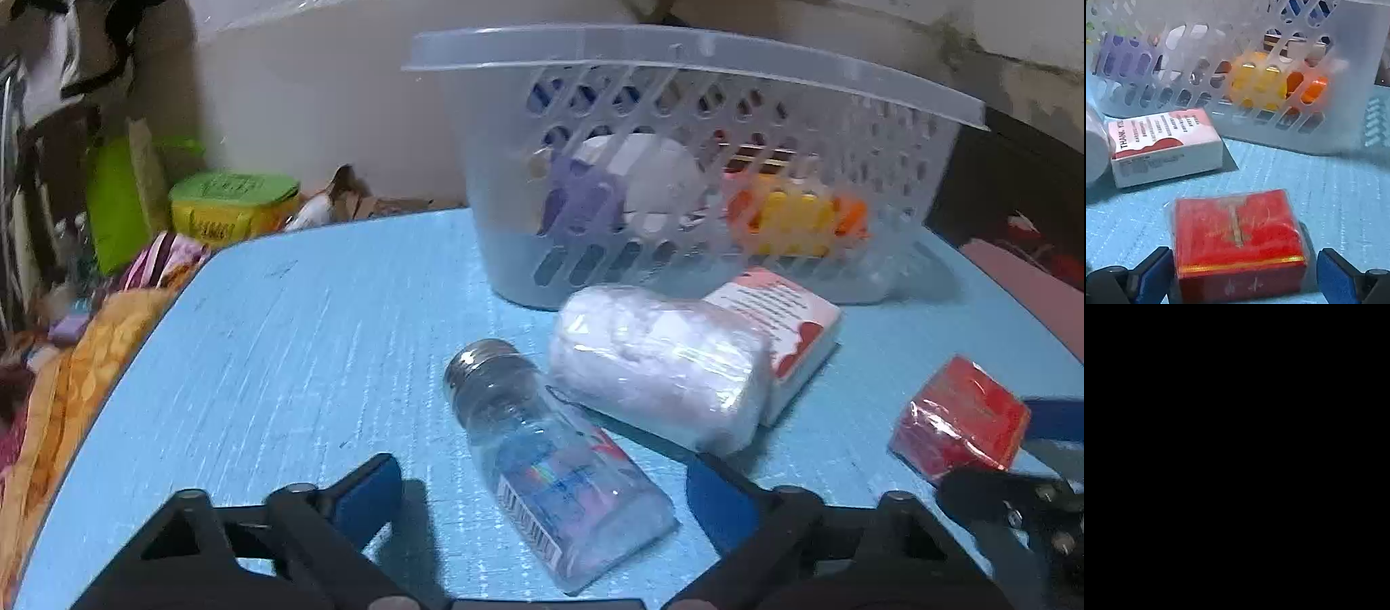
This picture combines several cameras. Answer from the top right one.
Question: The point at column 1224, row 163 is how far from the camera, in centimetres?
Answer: 24 centimetres.

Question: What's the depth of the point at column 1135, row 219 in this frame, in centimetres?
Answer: 20 centimetres.

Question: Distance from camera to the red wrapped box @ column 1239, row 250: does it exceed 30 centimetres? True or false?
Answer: False.

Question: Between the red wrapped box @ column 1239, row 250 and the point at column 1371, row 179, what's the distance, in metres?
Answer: 0.13 metres.

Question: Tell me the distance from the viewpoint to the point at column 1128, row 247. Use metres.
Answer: 0.18 metres.

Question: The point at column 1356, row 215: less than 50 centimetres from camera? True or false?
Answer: True.

